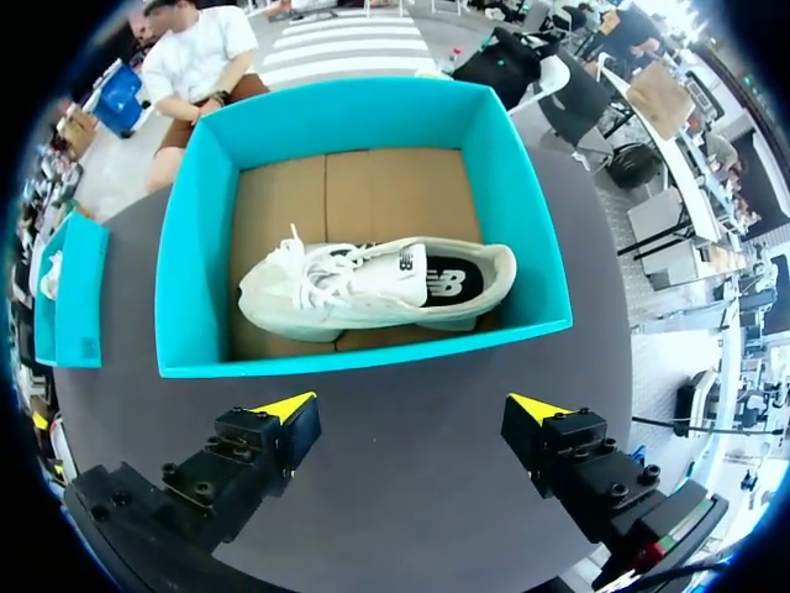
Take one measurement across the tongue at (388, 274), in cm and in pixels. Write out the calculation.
Actual size ≈ 6.2 cm
Edge pixels: (354, 274), (426, 274)
Apparent size = 426 − 354 = 72 px
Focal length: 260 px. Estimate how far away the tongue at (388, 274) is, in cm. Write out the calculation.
Distance = focal length × actual size ÷ apparent size = 260 × 6.2 ÷ 72 = 22.4 cm
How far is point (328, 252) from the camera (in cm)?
22.6
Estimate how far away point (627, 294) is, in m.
1.325
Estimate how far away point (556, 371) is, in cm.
33.9
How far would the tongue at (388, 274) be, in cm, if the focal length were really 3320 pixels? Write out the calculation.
Distance = focal length × actual size ÷ apparent size = 3320 × 6.2 ÷ 72 = 285.9 cm
